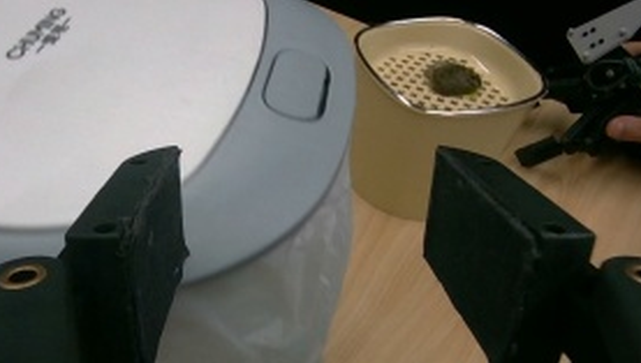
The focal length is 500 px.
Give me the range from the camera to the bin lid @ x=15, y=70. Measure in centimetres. 16.0 centimetres
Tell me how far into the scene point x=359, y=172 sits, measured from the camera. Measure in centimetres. 47.3 centimetres
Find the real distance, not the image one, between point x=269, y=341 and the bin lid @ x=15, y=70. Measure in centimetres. 12.2 centimetres
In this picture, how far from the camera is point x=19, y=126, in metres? 0.143 metres
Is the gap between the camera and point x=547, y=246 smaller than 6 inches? yes
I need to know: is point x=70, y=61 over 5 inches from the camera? yes
